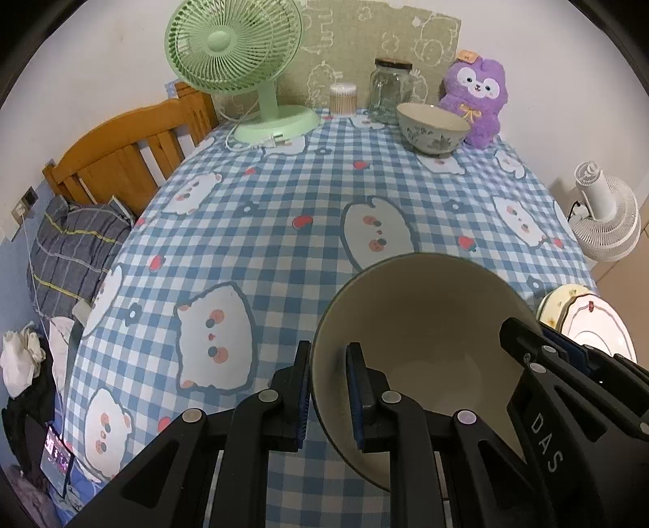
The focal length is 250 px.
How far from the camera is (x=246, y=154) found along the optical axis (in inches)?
14.15

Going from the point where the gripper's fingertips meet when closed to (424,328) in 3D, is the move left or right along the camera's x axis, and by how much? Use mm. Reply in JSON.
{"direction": "right", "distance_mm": 58}

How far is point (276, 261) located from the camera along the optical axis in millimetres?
239

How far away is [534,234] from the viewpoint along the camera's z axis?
0.256 metres

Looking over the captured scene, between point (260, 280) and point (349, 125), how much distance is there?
361 mm

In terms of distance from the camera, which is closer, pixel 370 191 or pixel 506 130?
pixel 370 191

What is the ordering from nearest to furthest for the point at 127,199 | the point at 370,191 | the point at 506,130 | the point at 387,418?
the point at 387,418
the point at 370,191
the point at 506,130
the point at 127,199

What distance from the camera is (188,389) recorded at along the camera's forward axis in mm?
174

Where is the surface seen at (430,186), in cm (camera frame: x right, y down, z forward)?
(14.0, -13.3, 30.2)

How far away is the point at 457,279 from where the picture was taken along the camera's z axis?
0.424 ft

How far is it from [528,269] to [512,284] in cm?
4.5

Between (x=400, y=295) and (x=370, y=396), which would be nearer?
(x=370, y=396)

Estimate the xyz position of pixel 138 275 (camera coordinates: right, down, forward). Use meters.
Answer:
(-0.227, -0.010, 0.236)

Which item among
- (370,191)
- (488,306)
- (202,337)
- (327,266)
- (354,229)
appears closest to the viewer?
(488,306)

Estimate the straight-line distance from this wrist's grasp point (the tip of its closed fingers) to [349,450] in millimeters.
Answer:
60

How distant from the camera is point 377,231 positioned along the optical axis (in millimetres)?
257

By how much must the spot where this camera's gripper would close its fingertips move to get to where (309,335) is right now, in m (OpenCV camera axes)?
(-0.014, 0.007, 0.068)

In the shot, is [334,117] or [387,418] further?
[334,117]

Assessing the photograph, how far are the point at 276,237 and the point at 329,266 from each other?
69 mm

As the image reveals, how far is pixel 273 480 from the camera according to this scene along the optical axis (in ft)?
0.451

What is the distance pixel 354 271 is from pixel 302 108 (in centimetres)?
41.4

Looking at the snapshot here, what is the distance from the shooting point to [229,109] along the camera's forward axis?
0.469 meters

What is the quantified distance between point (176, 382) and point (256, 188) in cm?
25.2

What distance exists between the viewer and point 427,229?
0.258m

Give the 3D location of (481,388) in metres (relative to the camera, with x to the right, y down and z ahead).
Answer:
(0.094, 0.064, 0.121)

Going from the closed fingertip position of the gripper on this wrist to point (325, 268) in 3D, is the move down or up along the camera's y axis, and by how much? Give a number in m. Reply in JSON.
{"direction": "up", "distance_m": 0.049}

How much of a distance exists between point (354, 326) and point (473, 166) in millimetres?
384
